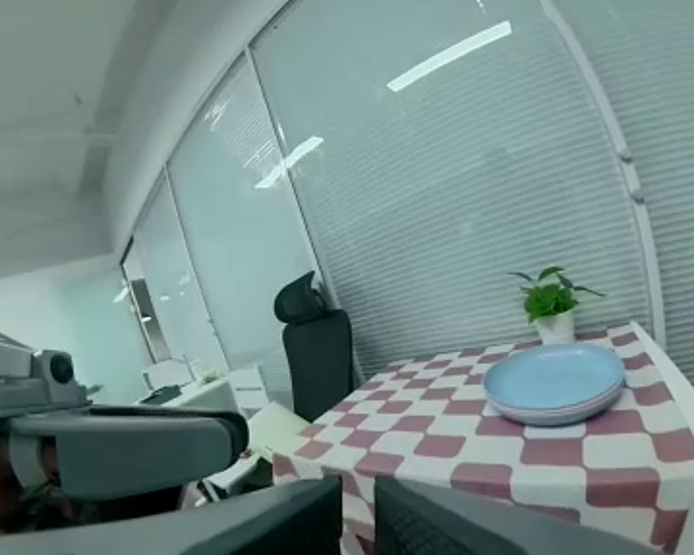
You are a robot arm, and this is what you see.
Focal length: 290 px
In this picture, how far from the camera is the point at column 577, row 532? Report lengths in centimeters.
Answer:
Approx. 4.0 cm
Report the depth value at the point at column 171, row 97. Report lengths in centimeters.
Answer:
Approx. 176.7 cm
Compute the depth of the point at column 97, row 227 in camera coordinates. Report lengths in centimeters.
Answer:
Approx. 302.6 cm
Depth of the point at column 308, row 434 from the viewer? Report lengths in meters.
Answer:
Approx. 0.637 m
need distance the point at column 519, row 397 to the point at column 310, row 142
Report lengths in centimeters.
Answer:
Approx. 116.0 cm
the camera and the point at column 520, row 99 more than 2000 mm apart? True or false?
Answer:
False
